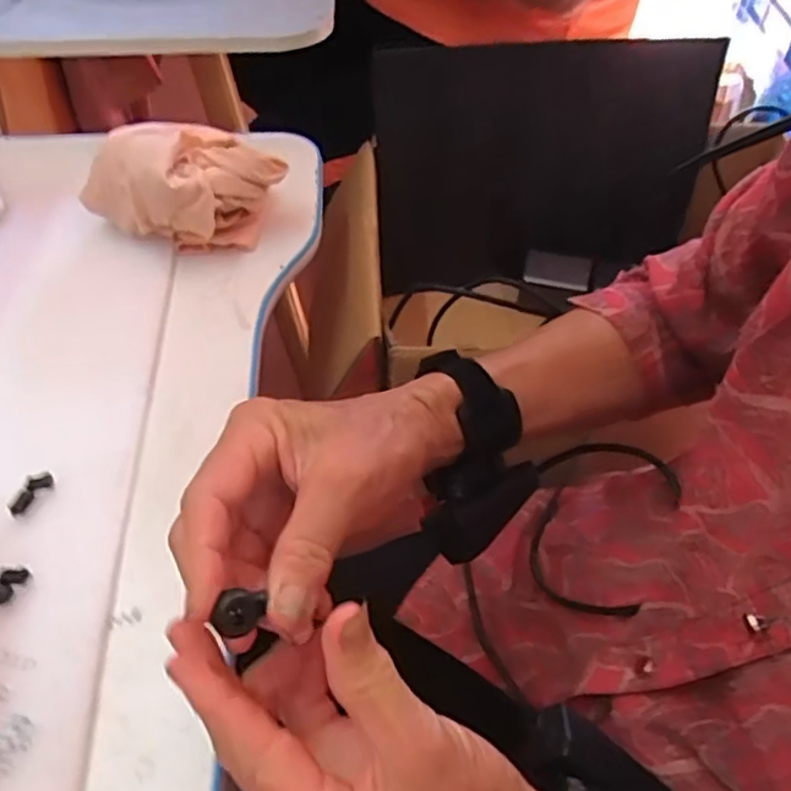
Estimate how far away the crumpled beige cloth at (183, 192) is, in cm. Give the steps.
Edge pixels: (94, 157), (264, 210)
Physical span ≈ 13.2 cm
Apparent span = √((264 − 94)² + (210 − 157)²) = 178 px
Focal length ≈ 720 px
Depth = focal length × physical span ÷ apparent span = 720 × 13.2 ÷ 178 = 53.4 cm
